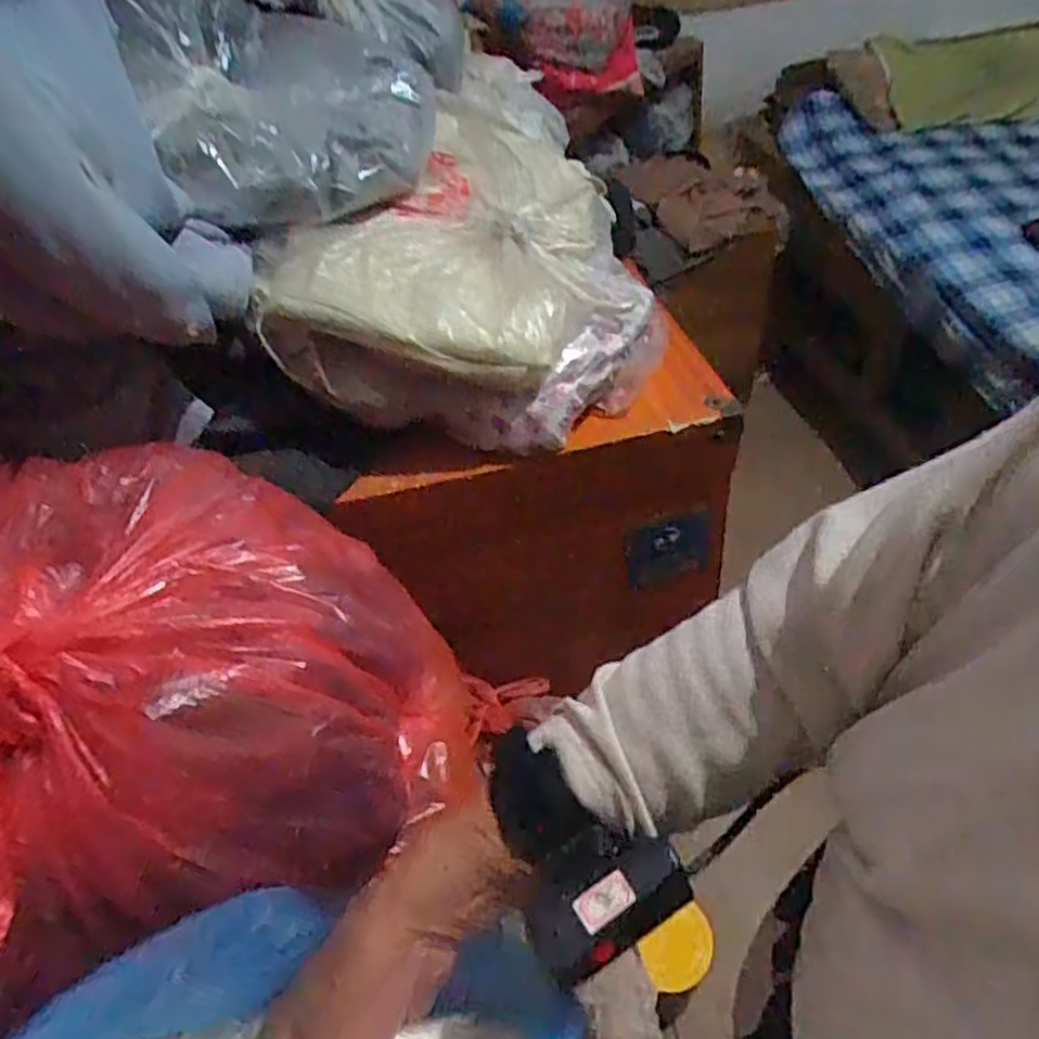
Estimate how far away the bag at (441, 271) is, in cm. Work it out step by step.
Edge pixels: (279, 368), (559, 114)
Actual size ≈ 31.5 cm
Size in pixels = √((559 − 279)² + (368 − 114)²) = 378 px
Focal length ≈ 760 px
Depth = focal length × actual size / size in pixels = 760 × 31.5 / 378 = 63.3 cm
